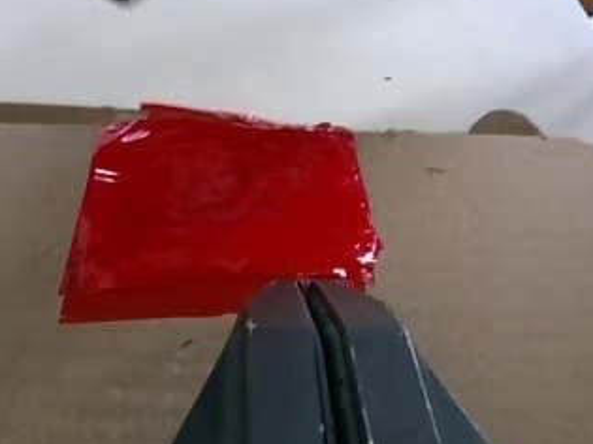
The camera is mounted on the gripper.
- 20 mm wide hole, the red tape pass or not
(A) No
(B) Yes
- (A)
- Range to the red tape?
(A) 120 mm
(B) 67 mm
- (A)
